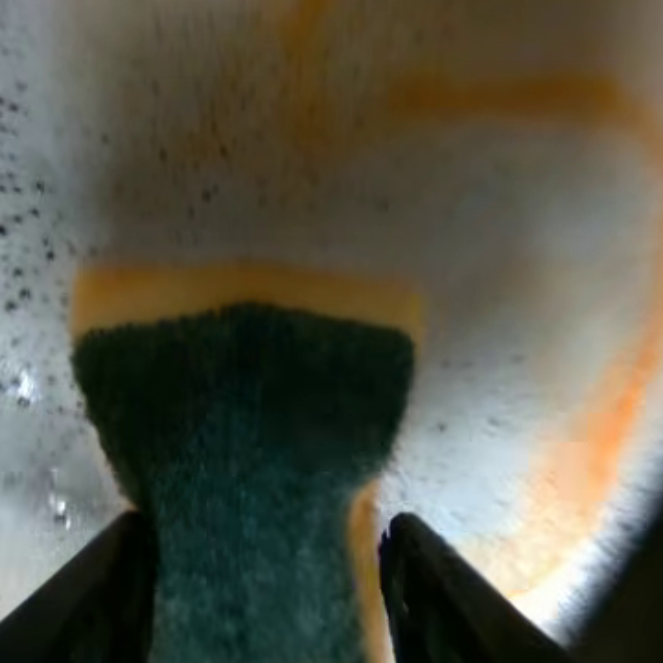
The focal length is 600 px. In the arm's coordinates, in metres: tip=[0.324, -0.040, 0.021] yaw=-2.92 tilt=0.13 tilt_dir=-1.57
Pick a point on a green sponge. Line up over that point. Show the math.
Green sponge: pixel (247, 463)
Where the gripper would land: (260, 493)
Error right in the picture ~ -0.003 m
Error up in the picture ~ 0.006 m
Picture right, in the arm's axes = (cos(yaw), sin(yaw)) = (cos(-2.92), sin(-2.92)) = (-0.976, -0.220)
Picture up, in the arm's axes = (-sin(yaw), cos(yaw)) = (0.220, -0.976)
Move = error right * picture right + error up * picture up = -0.003 * (-0.976, -0.220) + 0.006 * (0.220, -0.976) = (0.004, -0.005) m
Target = tip + move = (0.324, -0.040) + (0.004, -0.005) = (0.328, -0.045) m
Distance to move = sqrt(0.004**2 + (-0.005)**2) = 0.006 m
Lined up already (within 0.02 m)? 0.006 < 0.02, so yes
